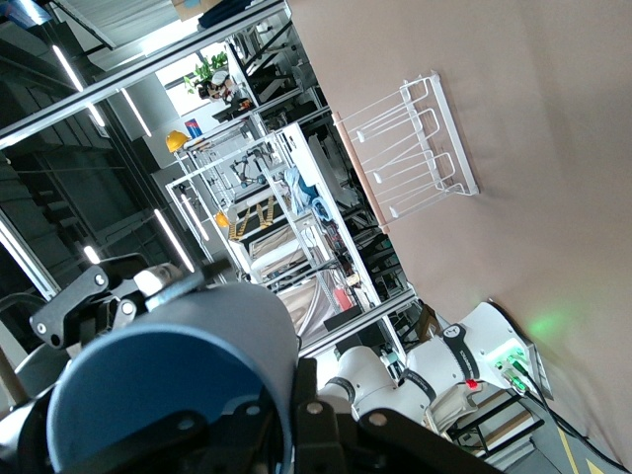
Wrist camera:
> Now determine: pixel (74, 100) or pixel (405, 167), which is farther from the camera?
pixel (74, 100)
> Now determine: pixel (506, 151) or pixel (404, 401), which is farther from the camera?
pixel (404, 401)
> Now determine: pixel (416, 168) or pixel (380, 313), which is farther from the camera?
pixel (380, 313)
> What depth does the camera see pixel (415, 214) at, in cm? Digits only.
110.8
